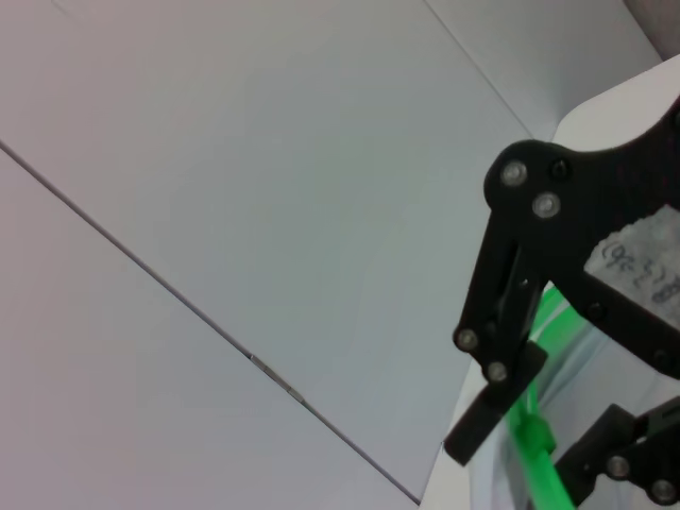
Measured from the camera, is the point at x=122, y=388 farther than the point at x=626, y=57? No.
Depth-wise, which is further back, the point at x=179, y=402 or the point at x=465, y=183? The point at x=465, y=183.
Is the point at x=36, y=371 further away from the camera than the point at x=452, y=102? No.
